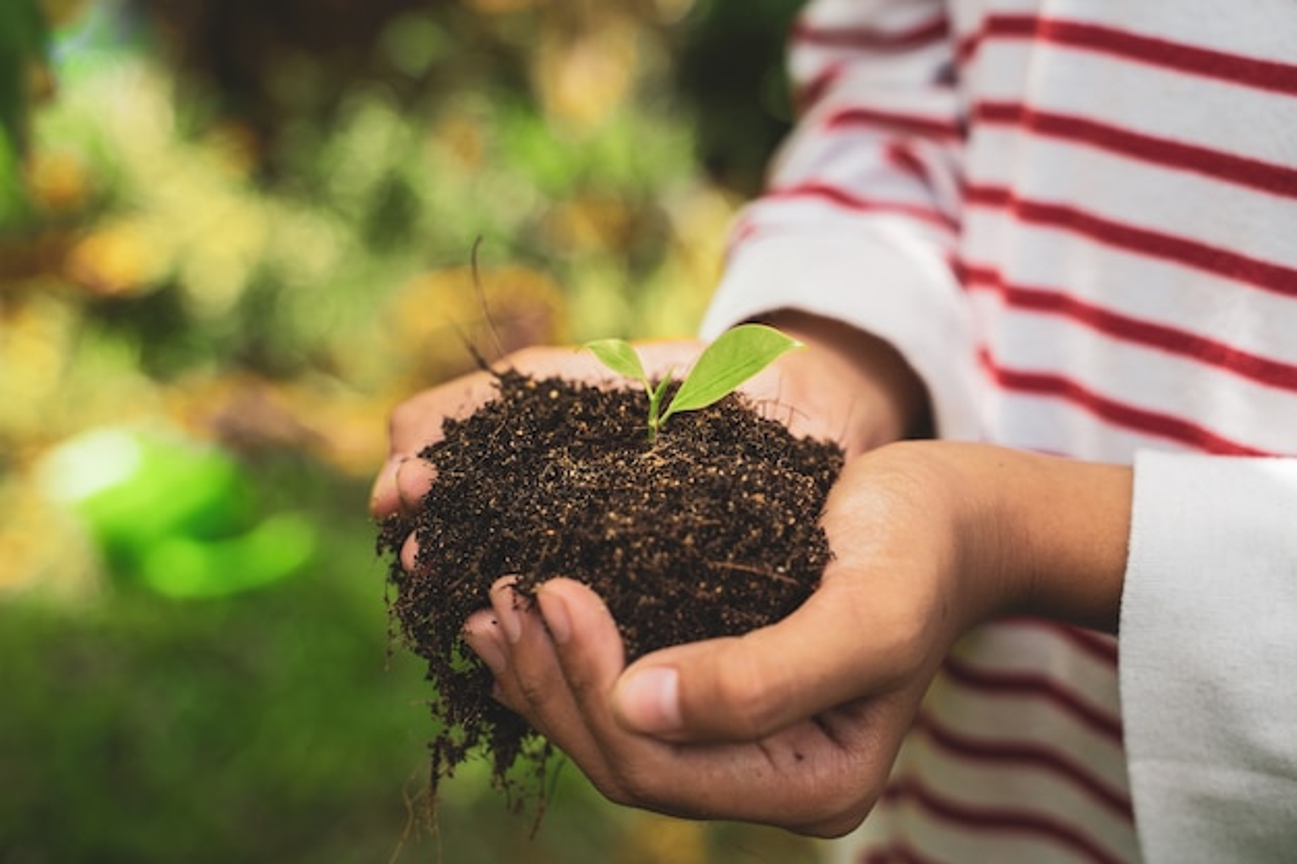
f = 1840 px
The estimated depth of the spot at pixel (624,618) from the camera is 47.0 cm.
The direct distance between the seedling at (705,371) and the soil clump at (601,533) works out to 6.4 cm.
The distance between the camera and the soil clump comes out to 47.8 cm.
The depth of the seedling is 51.5 cm.
